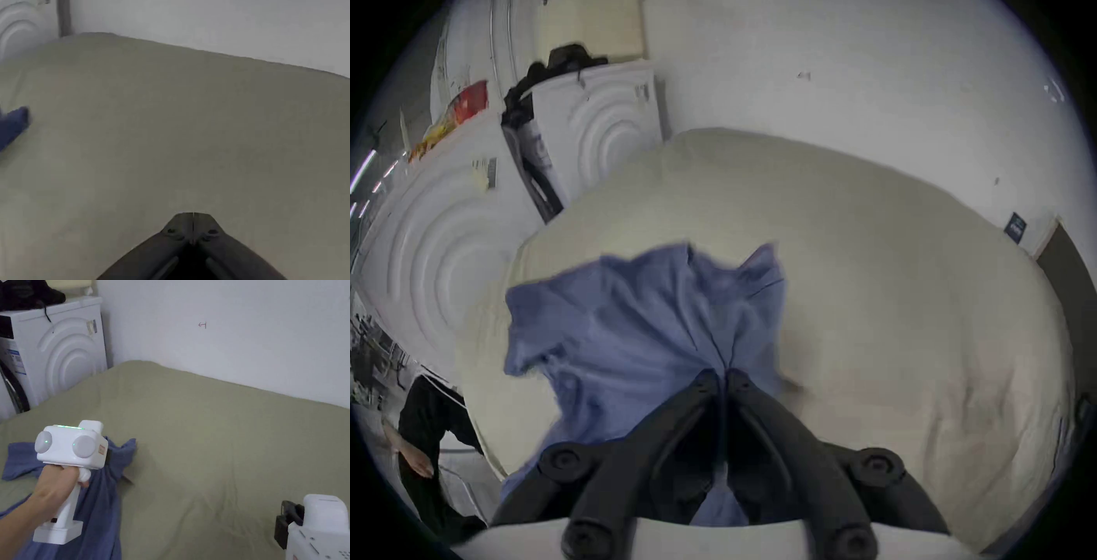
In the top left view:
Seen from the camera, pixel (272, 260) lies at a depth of 273 mm.
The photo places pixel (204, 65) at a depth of 812 mm.
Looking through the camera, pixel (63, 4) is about 1257 mm away.
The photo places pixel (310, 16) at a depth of 791 mm.
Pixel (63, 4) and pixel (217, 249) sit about 1563 mm from each other.
